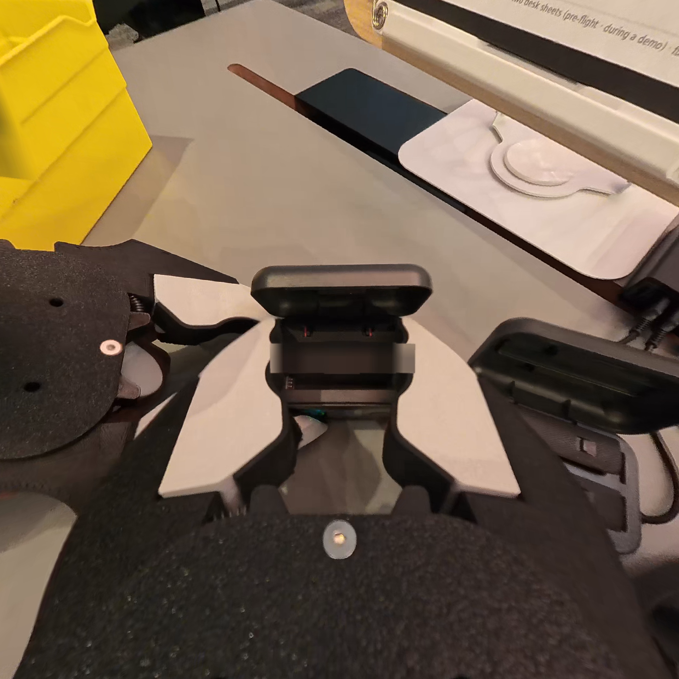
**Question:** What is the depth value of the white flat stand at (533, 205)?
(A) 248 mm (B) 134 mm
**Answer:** A

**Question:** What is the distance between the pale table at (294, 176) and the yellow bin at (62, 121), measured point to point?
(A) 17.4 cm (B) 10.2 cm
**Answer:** A

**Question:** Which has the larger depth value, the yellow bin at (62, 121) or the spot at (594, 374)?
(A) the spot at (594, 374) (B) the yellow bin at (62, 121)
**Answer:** B

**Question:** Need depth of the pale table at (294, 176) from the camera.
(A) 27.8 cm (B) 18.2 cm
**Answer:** A

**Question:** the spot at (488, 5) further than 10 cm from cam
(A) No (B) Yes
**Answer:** B

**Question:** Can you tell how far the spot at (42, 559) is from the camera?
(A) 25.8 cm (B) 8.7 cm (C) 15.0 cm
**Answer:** C

